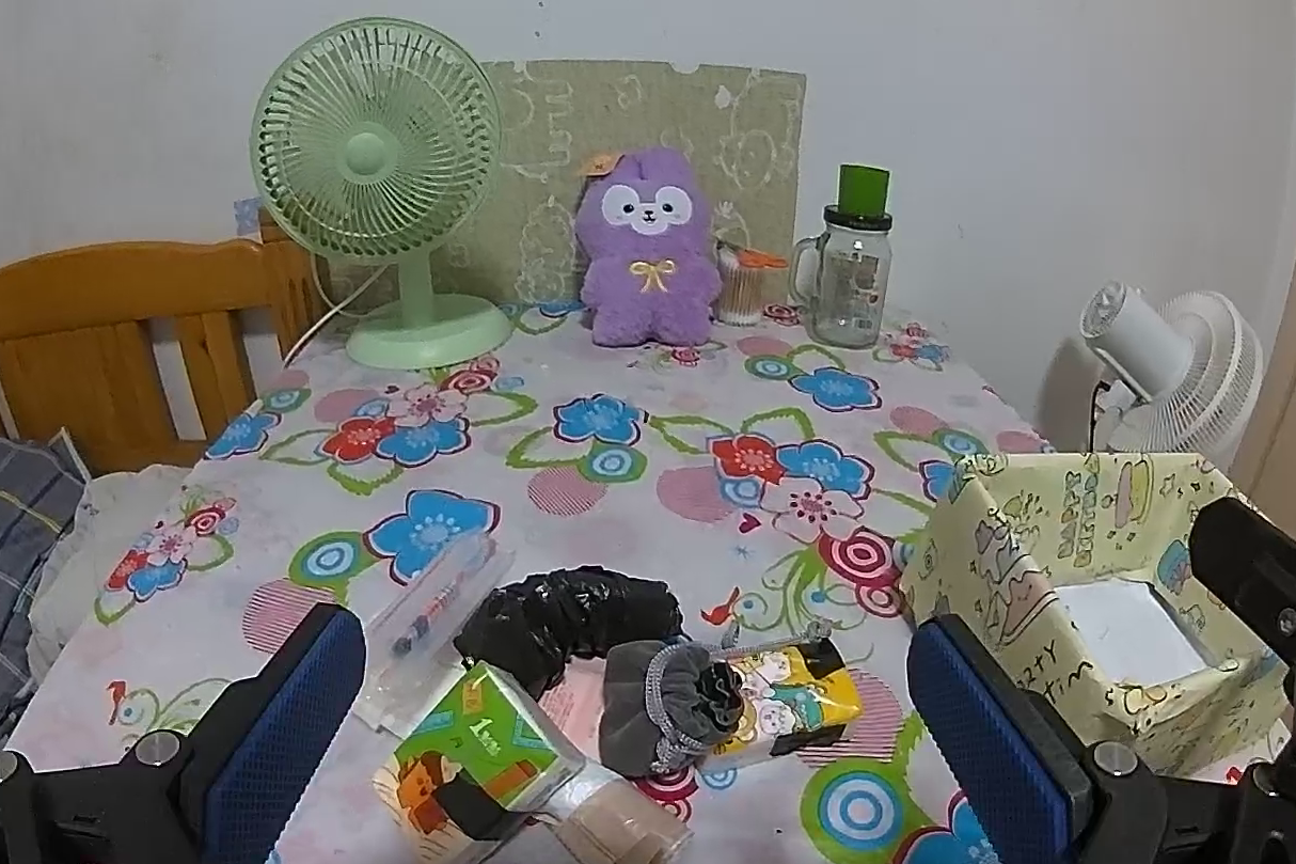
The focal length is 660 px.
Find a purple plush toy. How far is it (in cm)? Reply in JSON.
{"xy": [649, 253], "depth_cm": 62.4}
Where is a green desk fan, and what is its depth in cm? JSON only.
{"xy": [382, 189], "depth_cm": 47.6}
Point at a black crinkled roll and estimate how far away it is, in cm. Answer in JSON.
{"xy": [585, 616], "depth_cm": 28.6}
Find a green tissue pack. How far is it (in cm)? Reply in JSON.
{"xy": [473, 755], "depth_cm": 20.1}
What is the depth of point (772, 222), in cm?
73.7
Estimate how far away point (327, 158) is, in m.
0.453
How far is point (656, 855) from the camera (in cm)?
19.8
